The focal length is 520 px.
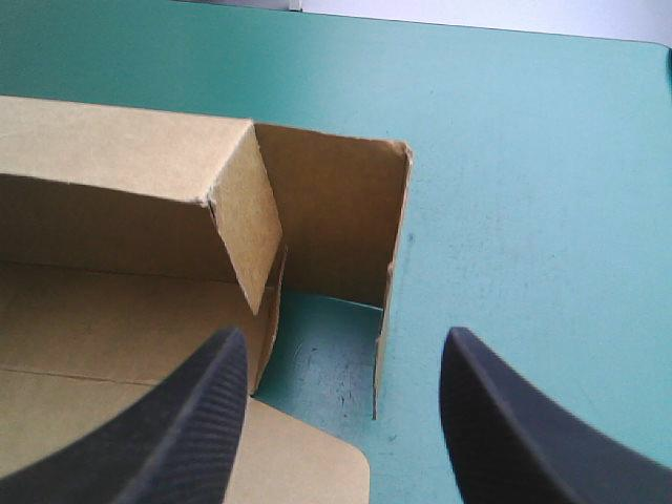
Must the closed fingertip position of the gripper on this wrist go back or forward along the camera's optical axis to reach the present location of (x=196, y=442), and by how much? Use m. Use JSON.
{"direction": "back", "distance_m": 0.037}

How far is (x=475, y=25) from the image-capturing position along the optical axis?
707 mm

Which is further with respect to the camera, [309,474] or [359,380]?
[359,380]

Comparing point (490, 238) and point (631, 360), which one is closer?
point (631, 360)

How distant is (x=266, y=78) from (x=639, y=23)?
51.4 centimetres

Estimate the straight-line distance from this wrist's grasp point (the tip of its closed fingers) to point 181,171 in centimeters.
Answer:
19.2

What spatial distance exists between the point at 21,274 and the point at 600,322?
51.6cm

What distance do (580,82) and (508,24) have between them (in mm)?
135

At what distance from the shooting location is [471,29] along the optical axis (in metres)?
0.703

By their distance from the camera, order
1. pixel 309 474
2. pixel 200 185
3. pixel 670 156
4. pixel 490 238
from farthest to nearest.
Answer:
pixel 670 156, pixel 490 238, pixel 309 474, pixel 200 185

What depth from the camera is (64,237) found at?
40.4 centimetres

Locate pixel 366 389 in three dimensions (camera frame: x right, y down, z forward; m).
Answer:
(0.026, 0.128, 0.413)

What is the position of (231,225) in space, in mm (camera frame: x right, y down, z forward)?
(-60, -2, 303)

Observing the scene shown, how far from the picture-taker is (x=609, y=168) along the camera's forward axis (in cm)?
55.6

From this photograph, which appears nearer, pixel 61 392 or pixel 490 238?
pixel 61 392

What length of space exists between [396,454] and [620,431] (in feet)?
0.567

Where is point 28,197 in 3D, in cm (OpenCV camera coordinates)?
(-19.3, -1.9, 33.0)

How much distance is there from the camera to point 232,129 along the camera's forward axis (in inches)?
12.39

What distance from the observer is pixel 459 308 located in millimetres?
457

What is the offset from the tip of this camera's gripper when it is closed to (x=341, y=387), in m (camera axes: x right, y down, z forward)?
(0.004, 0.095, 0.291)

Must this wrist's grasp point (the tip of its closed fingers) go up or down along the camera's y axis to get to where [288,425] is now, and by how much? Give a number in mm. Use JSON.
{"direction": "down", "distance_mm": 119}

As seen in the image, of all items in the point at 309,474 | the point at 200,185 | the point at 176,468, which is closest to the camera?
the point at 176,468

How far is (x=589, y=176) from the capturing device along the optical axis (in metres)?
0.549

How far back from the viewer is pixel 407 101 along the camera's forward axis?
0.618 m

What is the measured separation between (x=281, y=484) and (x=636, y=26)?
2.362 feet

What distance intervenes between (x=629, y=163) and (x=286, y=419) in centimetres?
44.3

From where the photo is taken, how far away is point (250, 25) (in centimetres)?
70.3
